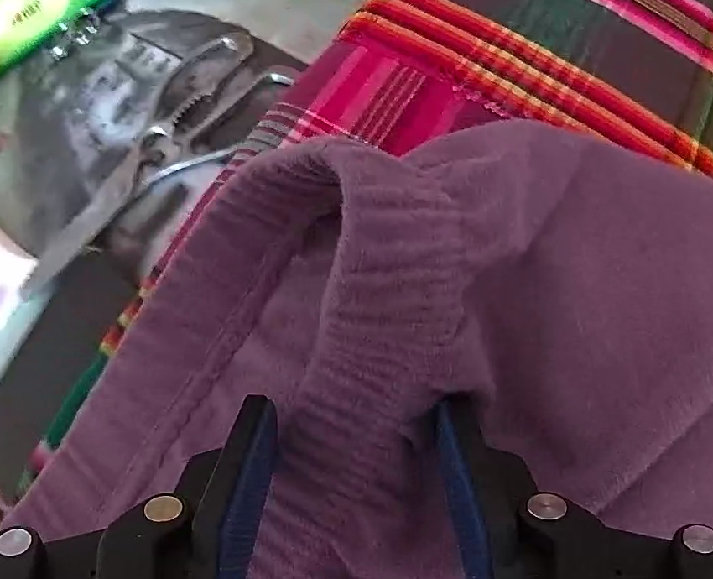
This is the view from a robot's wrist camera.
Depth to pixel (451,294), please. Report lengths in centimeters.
11.2
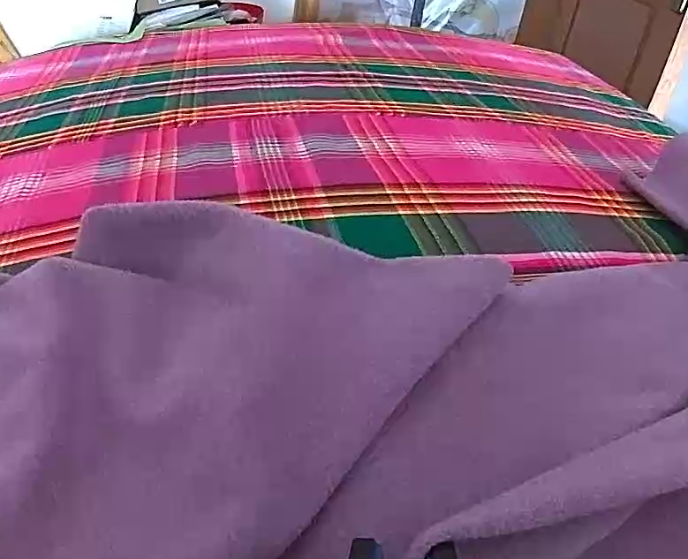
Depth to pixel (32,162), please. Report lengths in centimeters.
30.9
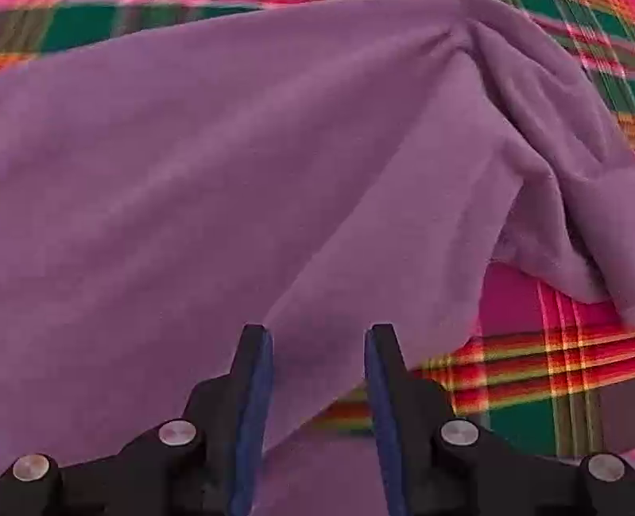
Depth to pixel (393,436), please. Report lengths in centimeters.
8.4
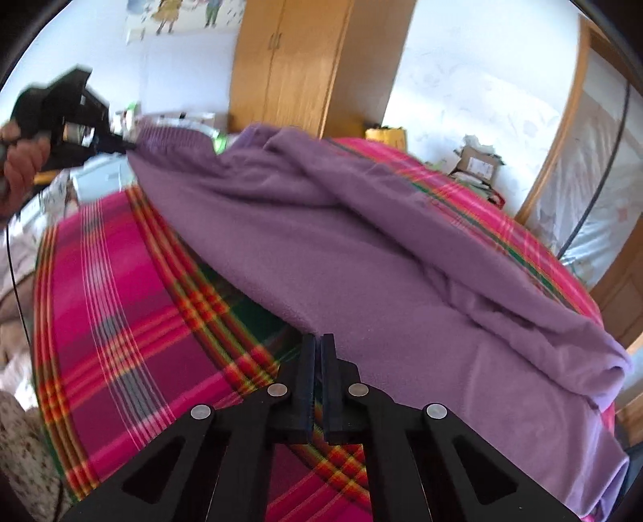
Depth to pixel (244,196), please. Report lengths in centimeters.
24.0
